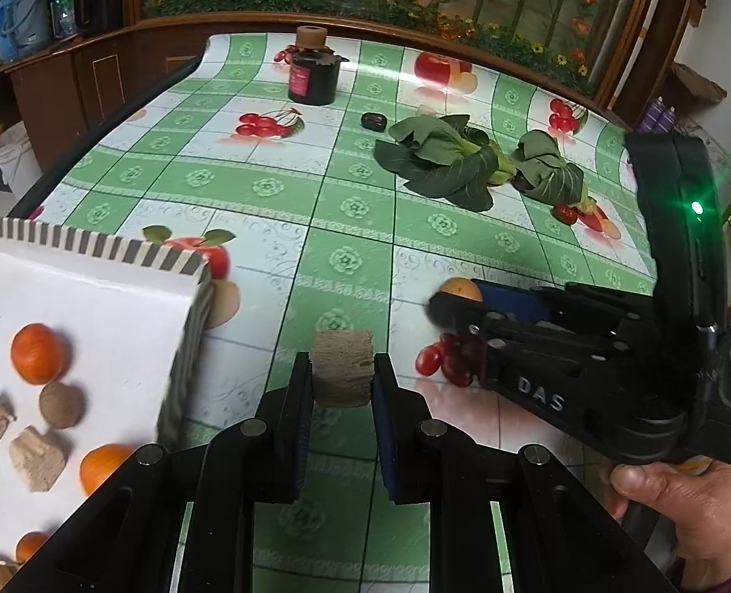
Operator: Estimate depth: the tabletop @ <345, 209>.
[a] 5.6in
[b] 9.5in
Robot: b
Operator: Camera-to-tray @ <84, 249> range?
[a] 8.1in
[b] 5.6in
Robot: b
Operator: For this image, determine the depth of the spot at pixel <337, 381>.
[a] 7.7in
[b] 4.6in
Robot: b
Operator: Camera distance of the spot at pixel <214, 11>?
[a] 7.7in
[b] 29.3in
[c] 15.0in
[d] 57.3in
Robot: b
Operator: Work out how far the tray @ <84, 249> is from the tabletop @ <345, 209>.
[a] 14.5in
[b] 7.0in
Robot: b
Operator: quick q: the spot at pixel <295, 16> farther from cam than the spot at pixel <315, 443>?
[a] No
[b] Yes
Robot: b
Operator: From the viewpoint of this shot, is the spot at pixel <245, 450> under 1in away?
[a] No
[b] Yes
Robot: a
Operator: Along the viewing direction, how far away is the spot at pixel <133, 62>?
[a] 54.1in
[b] 91.8in
[c] 155.7in
[d] 31.9in
Robot: d
